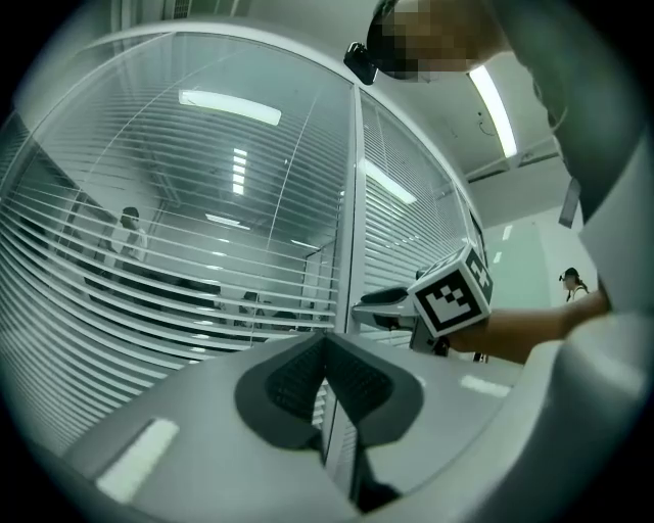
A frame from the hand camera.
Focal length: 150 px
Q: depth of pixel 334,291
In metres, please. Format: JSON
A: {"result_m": 0.304}
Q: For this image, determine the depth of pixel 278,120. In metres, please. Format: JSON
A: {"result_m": 0.327}
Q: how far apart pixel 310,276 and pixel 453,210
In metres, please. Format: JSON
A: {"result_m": 1.075}
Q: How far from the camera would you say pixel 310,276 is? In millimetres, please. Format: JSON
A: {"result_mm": 295}
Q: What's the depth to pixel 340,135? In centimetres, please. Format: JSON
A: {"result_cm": 43.2}
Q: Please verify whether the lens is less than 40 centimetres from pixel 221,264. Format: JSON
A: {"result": true}
